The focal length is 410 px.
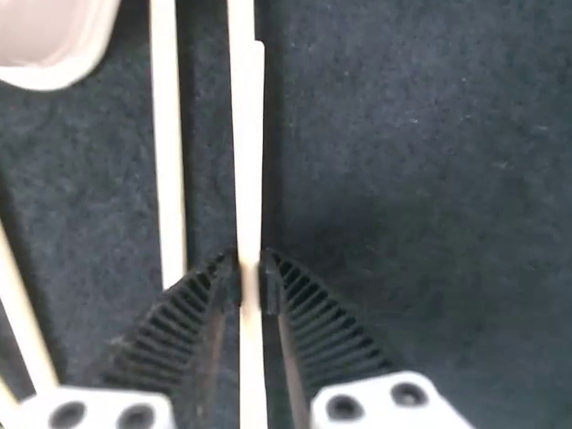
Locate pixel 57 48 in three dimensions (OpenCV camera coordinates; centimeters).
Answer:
(-5.8, -4.2, 10.3)

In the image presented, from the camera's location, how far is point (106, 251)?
4.84 inches

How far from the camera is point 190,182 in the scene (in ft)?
0.391

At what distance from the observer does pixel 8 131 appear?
0.113 meters

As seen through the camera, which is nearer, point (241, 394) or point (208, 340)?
point (208, 340)

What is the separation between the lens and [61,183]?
0.385ft

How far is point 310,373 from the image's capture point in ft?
0.287

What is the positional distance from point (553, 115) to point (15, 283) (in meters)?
0.165

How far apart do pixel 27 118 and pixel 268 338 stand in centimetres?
9.4

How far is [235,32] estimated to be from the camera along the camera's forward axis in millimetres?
109

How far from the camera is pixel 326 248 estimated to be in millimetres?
126

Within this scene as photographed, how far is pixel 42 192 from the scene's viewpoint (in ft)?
0.386

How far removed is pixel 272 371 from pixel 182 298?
0.154 ft

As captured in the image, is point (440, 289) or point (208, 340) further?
point (440, 289)

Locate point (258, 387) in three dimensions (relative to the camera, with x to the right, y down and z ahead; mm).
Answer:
(-9, 55, 133)

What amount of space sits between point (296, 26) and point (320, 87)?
0.017 metres

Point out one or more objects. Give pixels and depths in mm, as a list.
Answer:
- wooden chopstick [246,131]: 116 mm
- bench [431,131]: 119 mm
